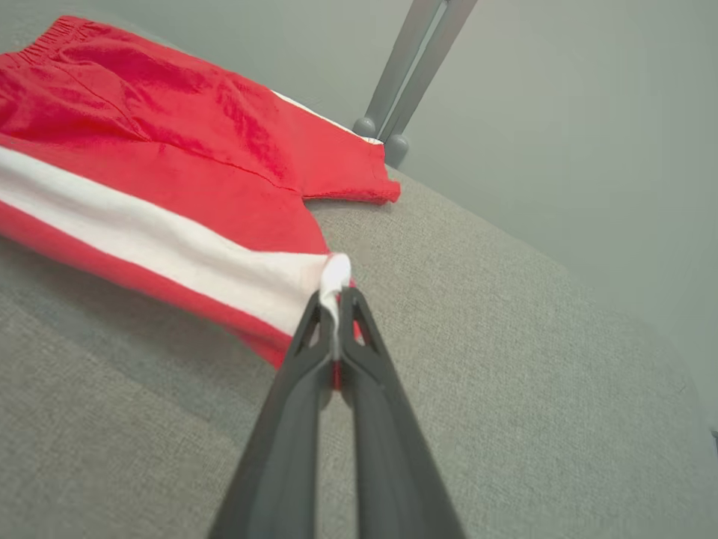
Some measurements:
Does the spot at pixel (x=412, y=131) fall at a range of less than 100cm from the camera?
yes
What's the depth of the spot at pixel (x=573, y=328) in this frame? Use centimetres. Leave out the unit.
35.9
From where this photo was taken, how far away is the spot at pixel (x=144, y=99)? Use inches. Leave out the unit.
10.8
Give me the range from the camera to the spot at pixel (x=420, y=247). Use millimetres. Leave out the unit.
334
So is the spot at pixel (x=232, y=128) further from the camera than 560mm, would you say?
no
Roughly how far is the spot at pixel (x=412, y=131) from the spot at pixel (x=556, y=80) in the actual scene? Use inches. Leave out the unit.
8.7
